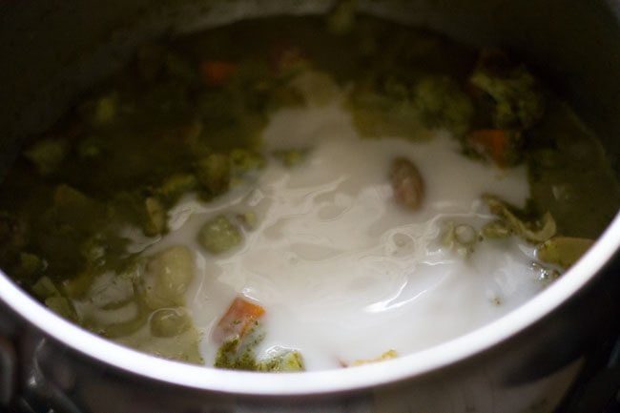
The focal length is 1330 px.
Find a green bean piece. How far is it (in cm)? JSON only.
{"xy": [520, 223], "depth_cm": 36.2}
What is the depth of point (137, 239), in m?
0.37
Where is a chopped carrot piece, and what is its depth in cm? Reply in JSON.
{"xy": [237, 320], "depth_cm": 35.4}
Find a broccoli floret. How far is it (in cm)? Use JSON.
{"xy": [444, 104], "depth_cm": 38.2}
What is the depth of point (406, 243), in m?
0.37
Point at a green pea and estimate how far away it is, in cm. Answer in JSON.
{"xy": [170, 321], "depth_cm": 35.2}
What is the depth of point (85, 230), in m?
0.37
